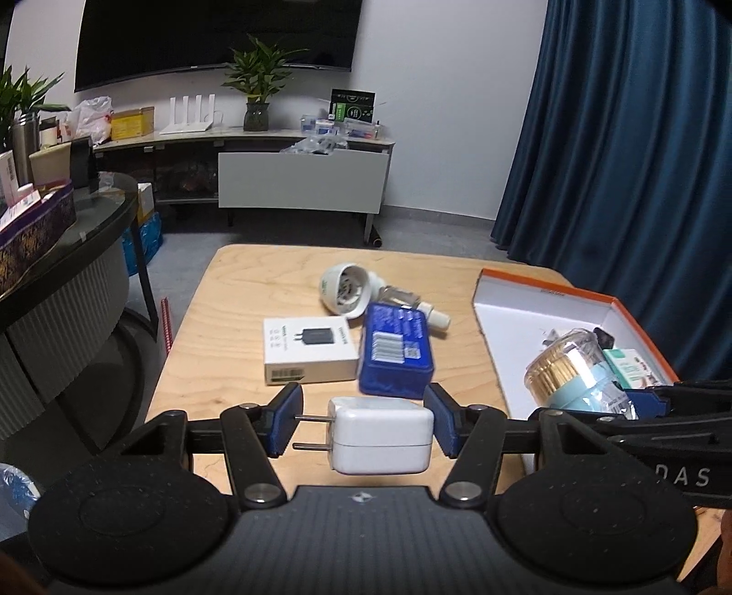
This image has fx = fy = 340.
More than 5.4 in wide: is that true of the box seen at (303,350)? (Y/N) N
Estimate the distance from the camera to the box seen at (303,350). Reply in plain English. I'd say 10.2 in.
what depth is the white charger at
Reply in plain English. Roughly 4.6 in from the viewpoint.
